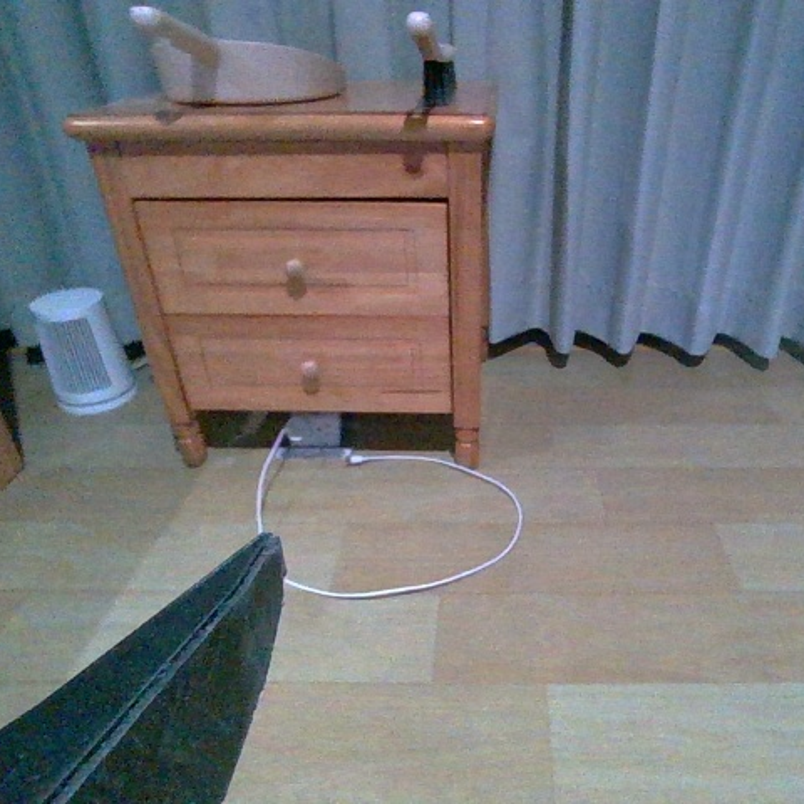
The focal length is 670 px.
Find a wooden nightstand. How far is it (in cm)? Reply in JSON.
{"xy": [304, 242], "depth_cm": 83.8}
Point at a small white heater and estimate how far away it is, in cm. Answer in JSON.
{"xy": [91, 376], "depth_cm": 115.5}
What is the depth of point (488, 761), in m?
0.638
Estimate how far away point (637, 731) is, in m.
0.666
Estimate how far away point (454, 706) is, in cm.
68.9
